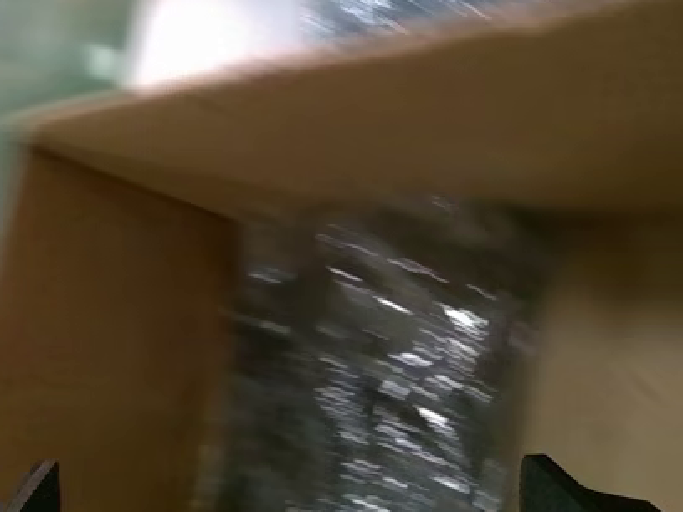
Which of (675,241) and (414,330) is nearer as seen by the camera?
(675,241)

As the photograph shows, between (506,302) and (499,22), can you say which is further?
(506,302)

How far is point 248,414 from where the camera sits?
34.6 centimetres

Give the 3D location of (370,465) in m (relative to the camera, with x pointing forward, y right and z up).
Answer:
(0.306, 0.012, -0.094)

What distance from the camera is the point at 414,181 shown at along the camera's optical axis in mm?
266

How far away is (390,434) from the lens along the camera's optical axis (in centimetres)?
30.5

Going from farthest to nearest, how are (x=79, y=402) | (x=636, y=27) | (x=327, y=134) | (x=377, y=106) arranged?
(x=79, y=402) → (x=327, y=134) → (x=377, y=106) → (x=636, y=27)

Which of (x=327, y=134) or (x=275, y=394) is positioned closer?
(x=327, y=134)

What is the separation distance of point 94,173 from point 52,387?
9.8 cm

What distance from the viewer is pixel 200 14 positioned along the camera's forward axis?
0.466 metres

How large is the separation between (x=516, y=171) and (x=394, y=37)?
94mm

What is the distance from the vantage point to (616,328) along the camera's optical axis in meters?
0.272

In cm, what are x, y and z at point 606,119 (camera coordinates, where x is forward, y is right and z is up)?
(18.7, 7.3, 3.8)

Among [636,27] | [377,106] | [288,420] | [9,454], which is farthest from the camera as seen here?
[288,420]

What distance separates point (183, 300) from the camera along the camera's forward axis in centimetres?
34.0

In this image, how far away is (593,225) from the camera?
283 mm

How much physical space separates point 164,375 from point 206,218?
0.085 meters

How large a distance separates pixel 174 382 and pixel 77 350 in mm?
62

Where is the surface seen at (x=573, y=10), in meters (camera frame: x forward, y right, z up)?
(0.138, 0.048, 0.051)

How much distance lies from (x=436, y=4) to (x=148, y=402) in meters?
0.250

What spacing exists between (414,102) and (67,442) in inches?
8.45

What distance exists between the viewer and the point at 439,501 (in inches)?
11.41

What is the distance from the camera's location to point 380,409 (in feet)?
1.017
